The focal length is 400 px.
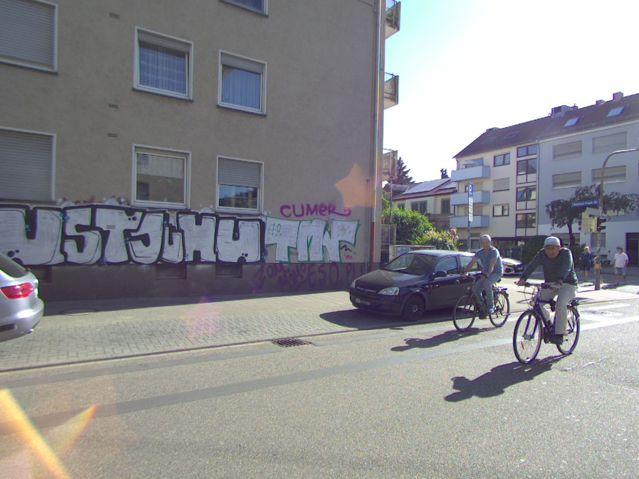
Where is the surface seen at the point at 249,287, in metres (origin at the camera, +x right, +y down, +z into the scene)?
(-1.99, 1.30, 11.21)

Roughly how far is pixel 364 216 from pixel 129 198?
23.7 feet

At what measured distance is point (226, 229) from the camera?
10.8 m

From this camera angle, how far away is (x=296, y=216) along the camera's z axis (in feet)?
39.2

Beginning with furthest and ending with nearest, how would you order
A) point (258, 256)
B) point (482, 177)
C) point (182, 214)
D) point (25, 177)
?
1. point (482, 177)
2. point (258, 256)
3. point (182, 214)
4. point (25, 177)

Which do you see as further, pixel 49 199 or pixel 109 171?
pixel 109 171

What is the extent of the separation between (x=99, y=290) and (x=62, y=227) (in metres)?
1.60

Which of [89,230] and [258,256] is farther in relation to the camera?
[258,256]

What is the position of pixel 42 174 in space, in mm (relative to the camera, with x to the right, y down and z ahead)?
(-6122, -1373, 8510)

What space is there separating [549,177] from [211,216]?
133 feet

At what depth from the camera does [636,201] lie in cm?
3532

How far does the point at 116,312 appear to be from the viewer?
25.2 ft

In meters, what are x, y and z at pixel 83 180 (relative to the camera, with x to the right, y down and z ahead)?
(-5.39, -1.30, 8.84)

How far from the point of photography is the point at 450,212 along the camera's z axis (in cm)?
5121

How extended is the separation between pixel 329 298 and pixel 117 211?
18.5 ft

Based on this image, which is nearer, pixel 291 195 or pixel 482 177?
pixel 291 195

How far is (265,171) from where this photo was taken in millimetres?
11377

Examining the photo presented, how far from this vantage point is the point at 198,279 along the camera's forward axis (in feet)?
34.0

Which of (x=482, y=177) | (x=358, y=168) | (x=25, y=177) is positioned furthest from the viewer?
(x=482, y=177)

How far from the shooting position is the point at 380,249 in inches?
639

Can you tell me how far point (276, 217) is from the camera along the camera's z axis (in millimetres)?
11571

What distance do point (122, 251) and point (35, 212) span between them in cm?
193

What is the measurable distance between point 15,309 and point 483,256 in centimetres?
777
